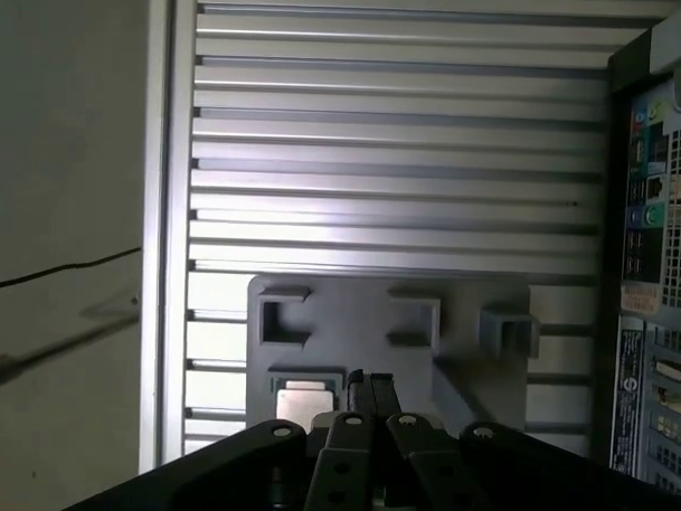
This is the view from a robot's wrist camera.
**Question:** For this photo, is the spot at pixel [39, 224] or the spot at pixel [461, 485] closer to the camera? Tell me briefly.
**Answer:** Looks like the spot at pixel [461, 485].

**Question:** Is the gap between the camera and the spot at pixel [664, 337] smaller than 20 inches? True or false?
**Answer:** True.

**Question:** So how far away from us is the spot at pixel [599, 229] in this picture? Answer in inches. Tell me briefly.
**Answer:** 13.4 inches or so.

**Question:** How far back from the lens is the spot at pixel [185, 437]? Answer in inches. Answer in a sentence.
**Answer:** The camera is 13.9 inches from the spot at pixel [185, 437].

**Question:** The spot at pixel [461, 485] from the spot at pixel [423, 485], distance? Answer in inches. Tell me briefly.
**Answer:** Close to 0.3 inches.

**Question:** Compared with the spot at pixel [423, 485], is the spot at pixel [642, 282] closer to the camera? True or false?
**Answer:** False.

